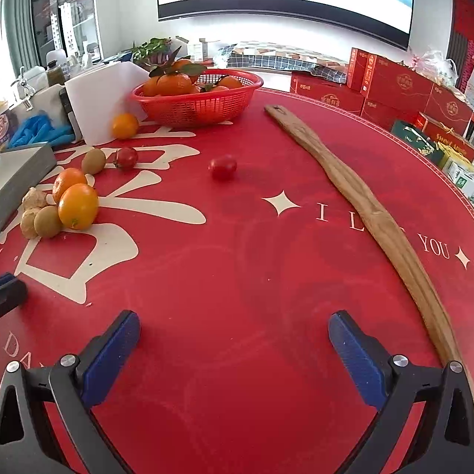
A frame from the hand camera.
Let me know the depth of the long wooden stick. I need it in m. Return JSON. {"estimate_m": 0.147}
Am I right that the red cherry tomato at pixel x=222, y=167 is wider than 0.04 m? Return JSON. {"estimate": false}
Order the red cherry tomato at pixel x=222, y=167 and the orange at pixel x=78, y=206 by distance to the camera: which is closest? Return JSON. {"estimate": "orange"}
